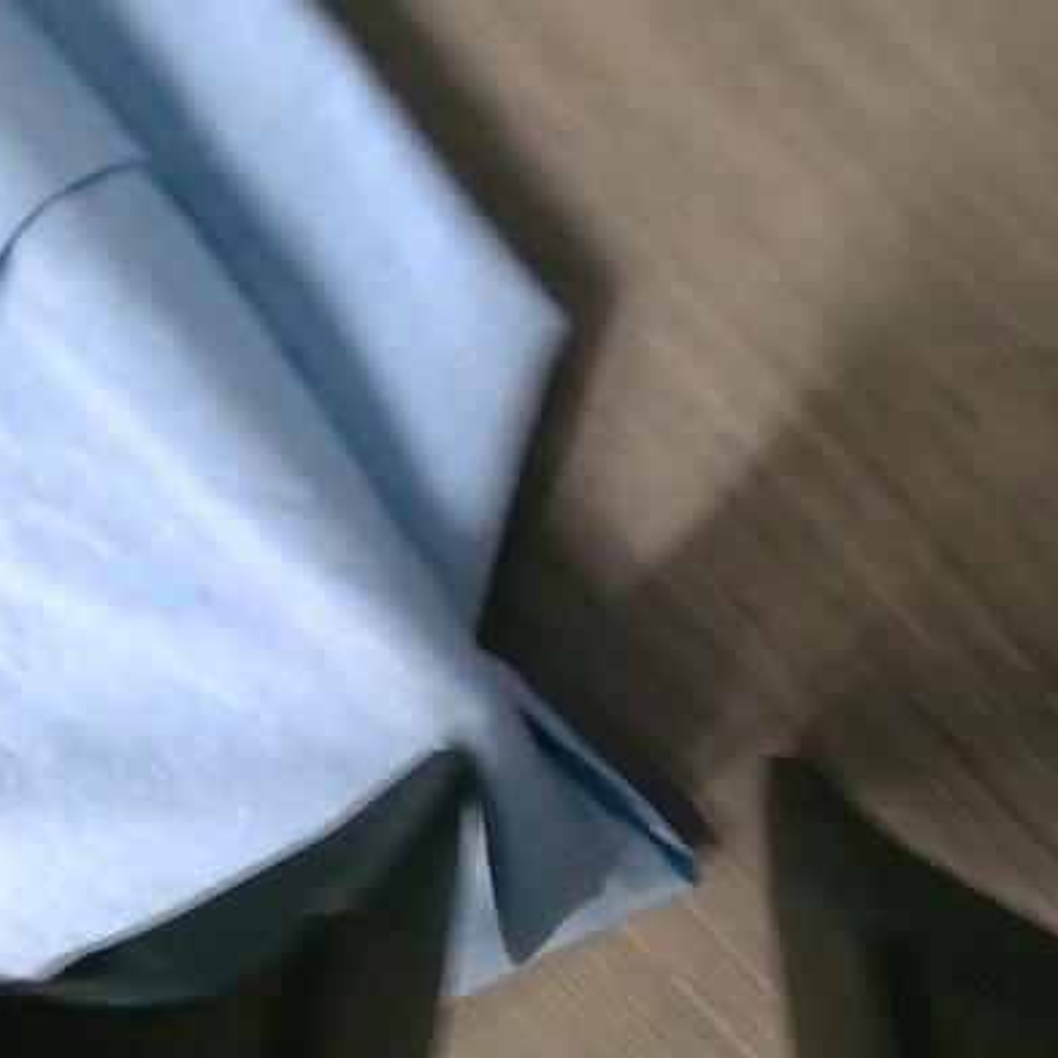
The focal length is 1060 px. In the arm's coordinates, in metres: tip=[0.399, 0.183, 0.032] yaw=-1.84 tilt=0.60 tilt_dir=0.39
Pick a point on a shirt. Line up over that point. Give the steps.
Shirt: at (142, 488)
Where the gripper would land: (651, 731)
Gap right in the image ~ -0.076 m
Gap up in the image ~ 0.034 m
Image right, in the arm's axes = (cos(yaw), sin(yaw)) = (cos(-1.84), sin(-1.84)) = (-0.266, -0.964)
Image up, in the arm's axes = (-sin(yaw), cos(yaw)) = (0.964, -0.266)
Move = gap right * image right + gap up * image up = -0.076 * (-0.266, -0.964) + 0.034 * (0.964, -0.266) = (0.053, 0.064) m
New position = tip + move = (0.399, 0.183) + (0.053, 0.064) = (0.452, 0.247) m
Length of the move = sqrt(0.053**2 + 0.064**2) = 0.083 m
Lined up before the move (within 0.02 m)? 0.083 >= 0.02, so no
